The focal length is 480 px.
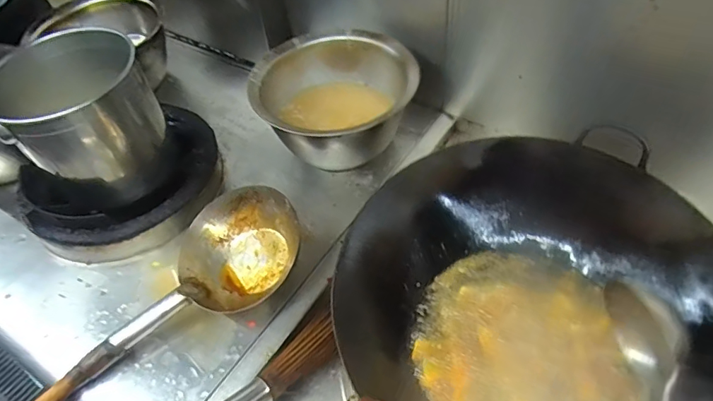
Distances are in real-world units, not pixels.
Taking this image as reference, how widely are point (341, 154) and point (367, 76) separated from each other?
24.0 centimetres

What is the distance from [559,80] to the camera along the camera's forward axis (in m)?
1.109

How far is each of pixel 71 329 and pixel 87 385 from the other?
112 mm

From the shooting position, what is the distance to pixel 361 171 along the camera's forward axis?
93.1 centimetres

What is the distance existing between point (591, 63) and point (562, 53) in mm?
65

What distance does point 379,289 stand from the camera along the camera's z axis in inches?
26.09

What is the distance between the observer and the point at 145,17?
1160mm

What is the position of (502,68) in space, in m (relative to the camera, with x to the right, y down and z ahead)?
(0.346, -0.314, 1.146)

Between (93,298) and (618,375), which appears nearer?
(618,375)

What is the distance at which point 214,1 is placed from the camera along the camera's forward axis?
48.57 inches

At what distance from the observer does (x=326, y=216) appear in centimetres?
87.0

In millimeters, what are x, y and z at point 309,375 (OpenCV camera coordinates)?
(-69, 258, 713)

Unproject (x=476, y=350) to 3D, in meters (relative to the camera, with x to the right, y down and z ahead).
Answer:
(0.160, 0.200, 0.642)

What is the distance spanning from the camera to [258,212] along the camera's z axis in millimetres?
807

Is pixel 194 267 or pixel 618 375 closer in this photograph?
pixel 618 375

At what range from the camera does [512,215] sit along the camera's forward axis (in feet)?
2.463

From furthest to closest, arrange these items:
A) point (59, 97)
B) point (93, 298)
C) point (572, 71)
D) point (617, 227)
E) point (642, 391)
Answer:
1. point (572, 71)
2. point (59, 97)
3. point (93, 298)
4. point (617, 227)
5. point (642, 391)

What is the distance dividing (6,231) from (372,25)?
83.0 cm

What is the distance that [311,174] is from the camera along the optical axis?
947 millimetres

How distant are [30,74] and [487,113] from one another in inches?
37.23

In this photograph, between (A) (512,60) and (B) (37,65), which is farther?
(A) (512,60)

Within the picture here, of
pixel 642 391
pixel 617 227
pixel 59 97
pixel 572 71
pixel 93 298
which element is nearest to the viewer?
pixel 642 391

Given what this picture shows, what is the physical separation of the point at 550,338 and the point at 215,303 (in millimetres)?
485
